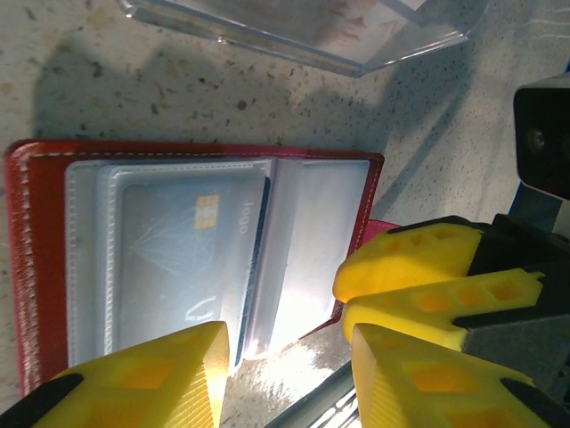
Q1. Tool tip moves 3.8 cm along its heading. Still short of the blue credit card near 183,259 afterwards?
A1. no

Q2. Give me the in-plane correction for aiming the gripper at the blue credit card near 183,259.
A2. 3.3 cm left and 1.2 cm up in the tool frame.

